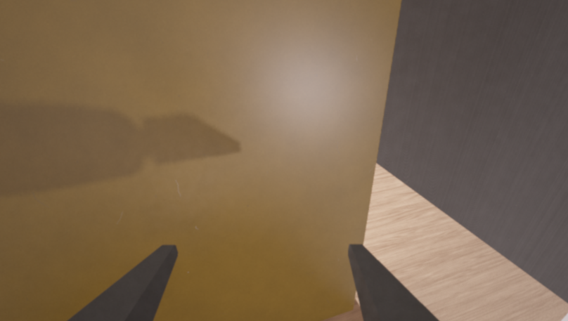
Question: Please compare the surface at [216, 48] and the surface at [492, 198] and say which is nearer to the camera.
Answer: the surface at [216, 48]

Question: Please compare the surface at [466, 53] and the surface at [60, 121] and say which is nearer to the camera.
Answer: the surface at [60, 121]

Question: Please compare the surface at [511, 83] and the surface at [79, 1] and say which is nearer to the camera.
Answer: the surface at [79, 1]

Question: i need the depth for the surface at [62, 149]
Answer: about 149 millimeters

